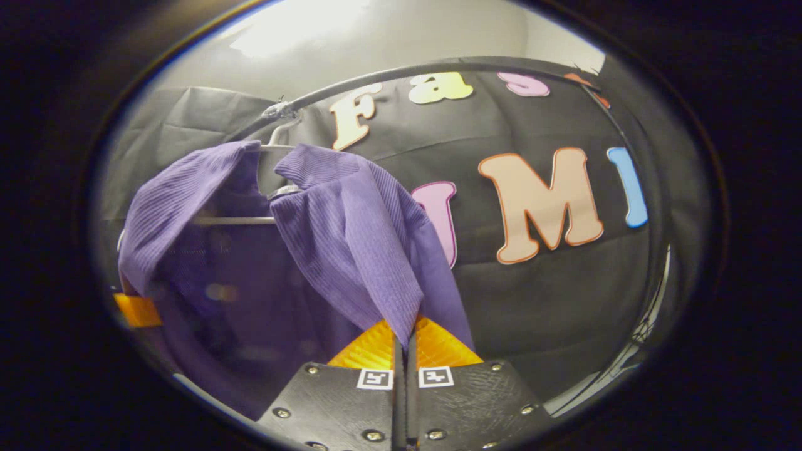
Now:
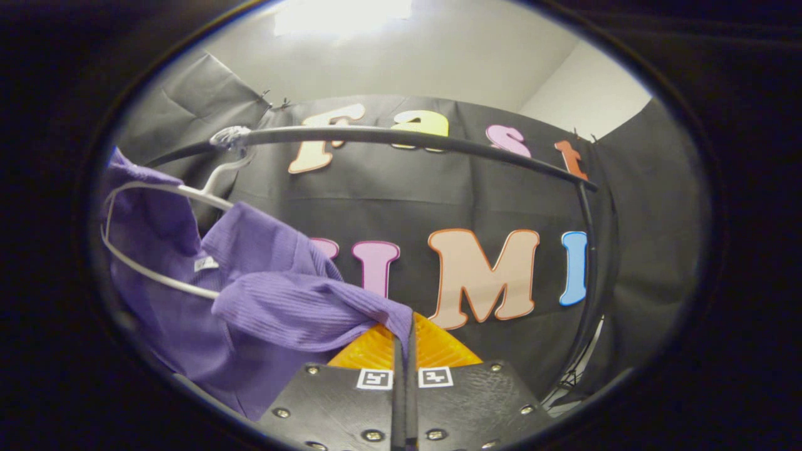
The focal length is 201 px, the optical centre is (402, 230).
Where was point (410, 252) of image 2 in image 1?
[464, 184]
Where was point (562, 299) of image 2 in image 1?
[629, 220]
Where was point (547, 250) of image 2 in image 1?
[597, 166]
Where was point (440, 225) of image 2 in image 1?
[485, 155]
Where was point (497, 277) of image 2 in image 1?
[556, 196]
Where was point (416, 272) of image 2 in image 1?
[476, 203]
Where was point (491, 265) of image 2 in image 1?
[547, 184]
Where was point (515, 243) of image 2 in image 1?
[563, 160]
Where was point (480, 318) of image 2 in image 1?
[551, 245]
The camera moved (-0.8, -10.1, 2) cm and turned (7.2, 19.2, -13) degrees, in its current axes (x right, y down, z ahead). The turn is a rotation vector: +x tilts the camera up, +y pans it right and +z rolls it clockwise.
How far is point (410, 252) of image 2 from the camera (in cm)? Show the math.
In image 1: (464, 184)
Lens distortion: too large to triangulate
Estimated depth ≈ 47.1 cm
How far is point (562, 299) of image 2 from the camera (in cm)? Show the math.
In image 1: (629, 220)
Lens distortion: too large to triangulate
Estimated depth ≈ 44.8 cm
